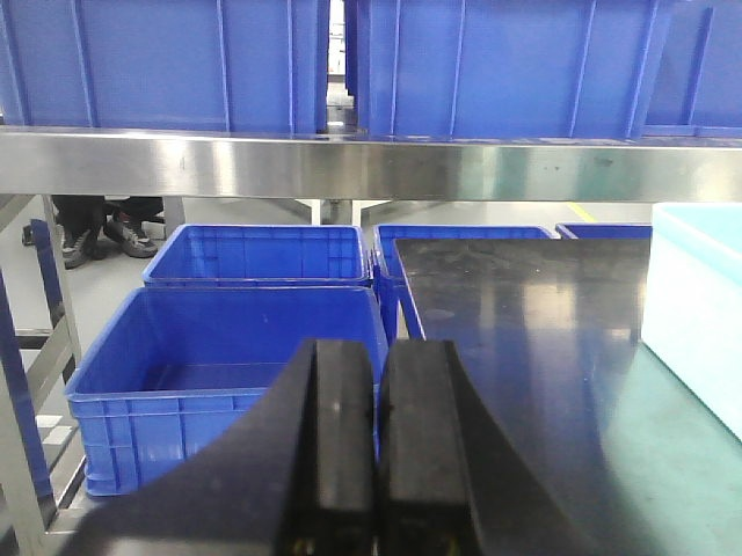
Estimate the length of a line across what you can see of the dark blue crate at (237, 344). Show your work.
Actual size ≈ 50.9 cm
Opposite edges: (76, 416), (364, 288)
Size in the image = √((364 - 76)² + (416 - 288)²) = 315 px
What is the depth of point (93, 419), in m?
0.781
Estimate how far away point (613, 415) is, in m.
0.355
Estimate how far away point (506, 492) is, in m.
0.073
